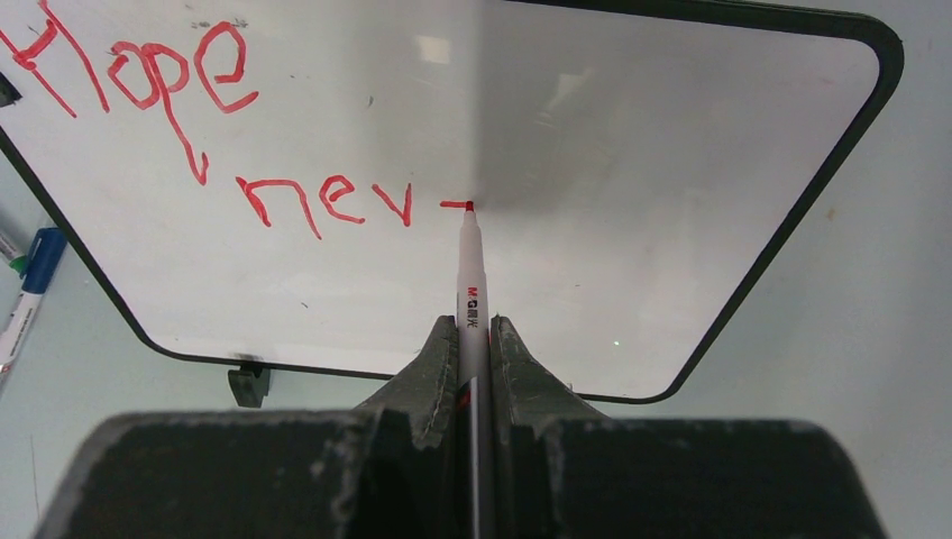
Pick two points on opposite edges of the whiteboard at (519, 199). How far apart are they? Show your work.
True span ≈ 30.3 cm
Edge pixels: (39, 197), (810, 201)
Span in pixels = sqrt((810 - 39)^2 + (201 - 197)^2) = 771 px
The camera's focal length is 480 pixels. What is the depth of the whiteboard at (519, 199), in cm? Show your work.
Distance from the camera = focal length * true span / span in pixels = 480 * 30.3 / 771 = 18.9 cm
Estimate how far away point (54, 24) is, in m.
0.148
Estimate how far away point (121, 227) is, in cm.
20.8
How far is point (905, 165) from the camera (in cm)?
31.6
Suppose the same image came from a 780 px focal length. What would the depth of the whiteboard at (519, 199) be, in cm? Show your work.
Distance from the camera = focal length * true span / span in pixels = 780 * 30.3 / 771 = 30.7 cm
